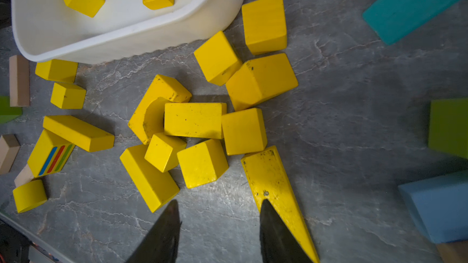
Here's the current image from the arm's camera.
**In its own camera frame, must the tool tip rise or drop to point straight at the cube at [263, 11]?**
Up.

**What's the spacing between the jaw tips and the white tub at [127, 29]? Answer in centimeters.**
12.6 cm.

**Does the extended centerline of the gripper come within 3 cm of the yellow block at [265, 172]?**
No.

